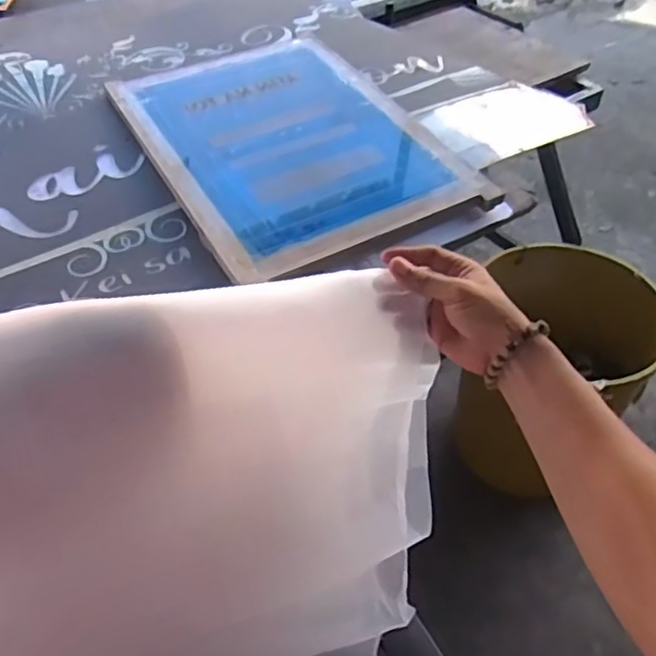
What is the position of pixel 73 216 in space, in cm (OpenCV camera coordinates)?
(-44.6, -19.5, 105.1)

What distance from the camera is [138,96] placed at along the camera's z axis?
123.7 cm

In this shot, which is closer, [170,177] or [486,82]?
[170,177]

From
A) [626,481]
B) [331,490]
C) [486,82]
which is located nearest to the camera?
[626,481]

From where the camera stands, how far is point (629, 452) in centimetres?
42.8

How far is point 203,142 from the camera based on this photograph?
1142 millimetres

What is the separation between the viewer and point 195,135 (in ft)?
3.782

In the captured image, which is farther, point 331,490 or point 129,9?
point 129,9

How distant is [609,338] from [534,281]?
9.22 inches

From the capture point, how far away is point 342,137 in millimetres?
1162

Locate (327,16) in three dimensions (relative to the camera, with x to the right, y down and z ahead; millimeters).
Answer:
(-2, -822, 1593)

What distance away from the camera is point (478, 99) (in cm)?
134.7

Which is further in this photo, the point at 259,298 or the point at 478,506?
the point at 478,506

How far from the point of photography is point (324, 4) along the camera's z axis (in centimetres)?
163.3

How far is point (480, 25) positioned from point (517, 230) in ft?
3.466

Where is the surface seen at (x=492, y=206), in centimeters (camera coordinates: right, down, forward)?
(28.6, -21.1, 105.1)

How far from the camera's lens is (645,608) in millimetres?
381

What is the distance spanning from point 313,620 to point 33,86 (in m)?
1.203

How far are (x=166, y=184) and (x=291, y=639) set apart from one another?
76.4 centimetres

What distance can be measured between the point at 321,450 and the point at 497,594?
1.094 metres

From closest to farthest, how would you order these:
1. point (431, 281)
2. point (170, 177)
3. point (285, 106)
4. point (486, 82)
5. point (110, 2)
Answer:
1. point (431, 281)
2. point (170, 177)
3. point (285, 106)
4. point (486, 82)
5. point (110, 2)

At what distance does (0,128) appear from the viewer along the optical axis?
3.956ft

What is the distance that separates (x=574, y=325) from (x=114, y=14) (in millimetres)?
1458
